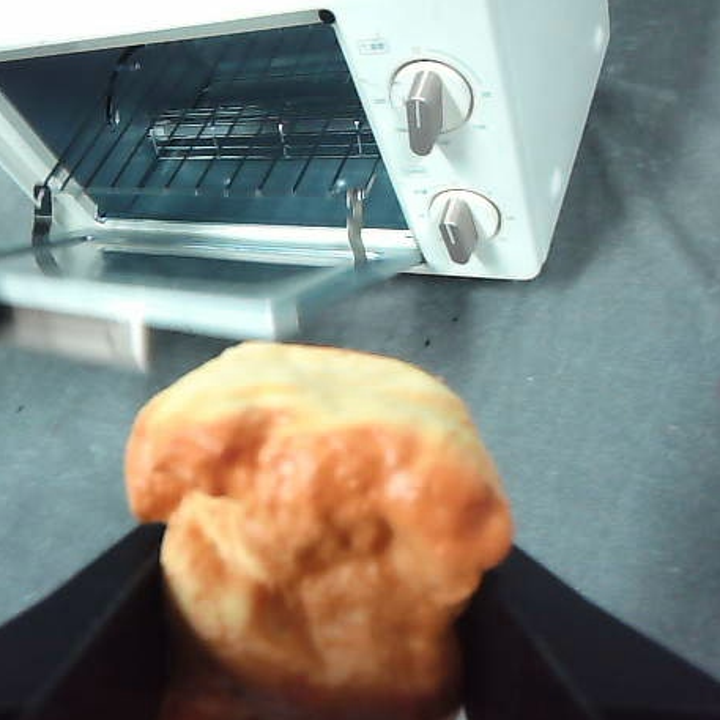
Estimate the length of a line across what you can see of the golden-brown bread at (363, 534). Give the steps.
Real span: about 4.4 cm
Edges: (164, 534), (511, 534)
Span in the image = 511 - 164 = 347 px
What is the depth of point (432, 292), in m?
0.444
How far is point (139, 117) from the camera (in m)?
0.567
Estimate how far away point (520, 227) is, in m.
0.359
